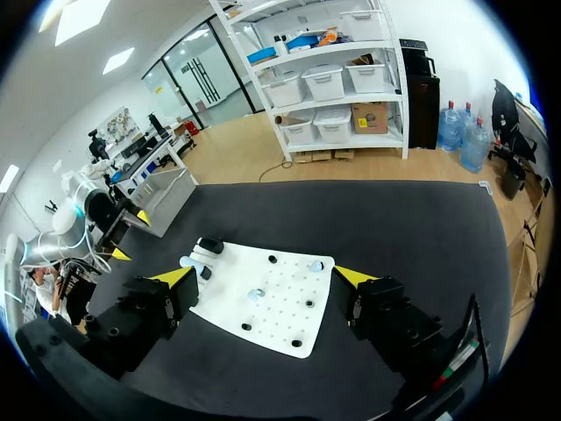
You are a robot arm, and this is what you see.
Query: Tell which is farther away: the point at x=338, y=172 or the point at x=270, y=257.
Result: The point at x=338, y=172.
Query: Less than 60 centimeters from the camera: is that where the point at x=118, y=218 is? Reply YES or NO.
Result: YES.
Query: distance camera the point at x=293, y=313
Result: Roughly 23 centimeters.
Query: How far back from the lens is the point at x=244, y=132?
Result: Roughly 288 centimeters.
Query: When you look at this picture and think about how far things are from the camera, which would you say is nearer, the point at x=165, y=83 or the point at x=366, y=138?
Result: The point at x=366, y=138.
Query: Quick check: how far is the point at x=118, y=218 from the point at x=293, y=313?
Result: Roughly 41 centimeters.
